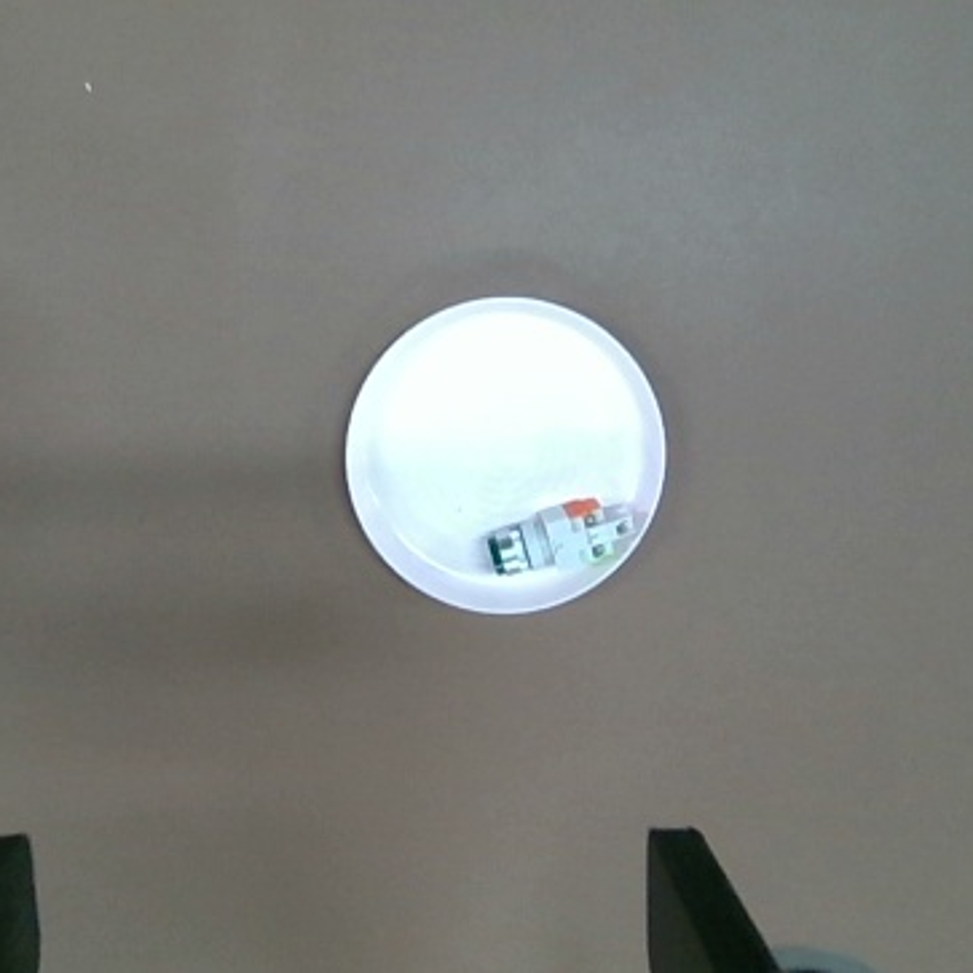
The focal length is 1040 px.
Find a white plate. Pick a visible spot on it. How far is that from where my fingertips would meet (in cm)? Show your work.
Where the fingertips would meet: pixel (342, 851), depth ≈ 16.4 cm
White plate: pixel (502, 414), depth ≈ 61.2 cm
Forward = object depth − fingertip depth = 61.2 − 16.4 = 44.8 cm
Right of the fingertips ≈ 6.5 cm
Down from the fingertips ≈ -9.5 cm
Distance = √(forward² + right² + down²) = √(44.8² + 6.5² + (-9.5)²) = 46.3 cm
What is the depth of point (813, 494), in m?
0.62
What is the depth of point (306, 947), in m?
0.67
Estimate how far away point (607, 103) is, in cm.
58.6
